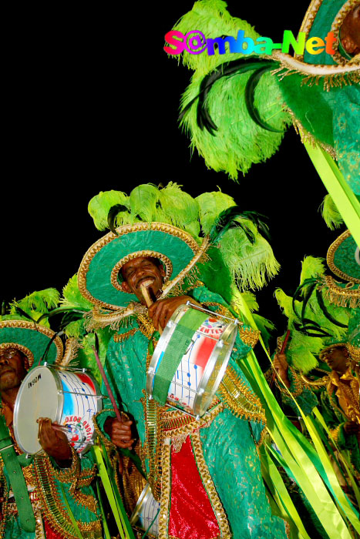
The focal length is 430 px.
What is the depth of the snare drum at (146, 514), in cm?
283.2
